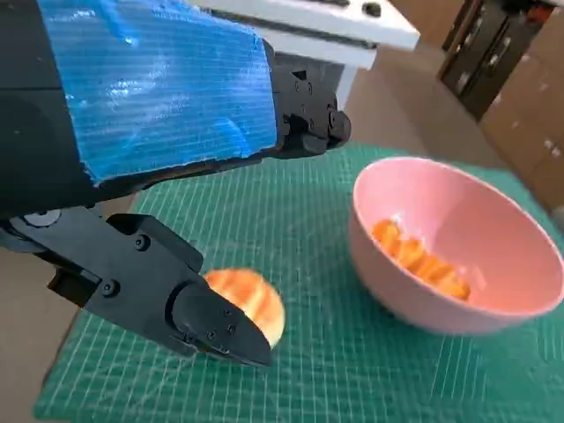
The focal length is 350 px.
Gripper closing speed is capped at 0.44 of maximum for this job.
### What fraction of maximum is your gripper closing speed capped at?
Your gripper closing speed is capped at 0.44 of maximum.

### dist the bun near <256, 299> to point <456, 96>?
309.5 cm.

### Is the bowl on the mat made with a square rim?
No, the bowl's rim is round.

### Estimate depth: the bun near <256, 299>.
27.1 cm.

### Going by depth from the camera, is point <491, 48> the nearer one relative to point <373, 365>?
No.

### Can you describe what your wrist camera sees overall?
Your black gripper, partly wrapped in blue tape, reaches over a green mat with grid lines. A rounded orange and cream item that looks like bread is by the lower finger, and a pink bowl holding an orange, ridged item sits to the right. The background is blurry, with a white surface and brown areas.

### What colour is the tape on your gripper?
Bright blue

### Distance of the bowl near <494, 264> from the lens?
34.3 cm.

